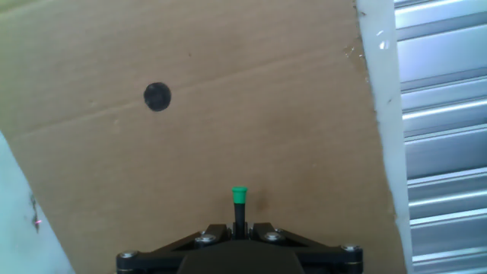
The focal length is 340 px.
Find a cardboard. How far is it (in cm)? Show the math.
Location: (264, 126)
Opposite edges: (6, 137), (378, 136)
Size in pixels = sqrt((378 - 6)^2 + (137 - 136)^2) = 372 px
Physical size ≈ 29.9 cm
Depth = focal length * physical size / size in pixels = 340 * 29.9 / 372 = 27.3 cm
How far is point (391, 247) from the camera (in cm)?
30.2
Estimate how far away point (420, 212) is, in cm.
29.7
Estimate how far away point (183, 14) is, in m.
0.245
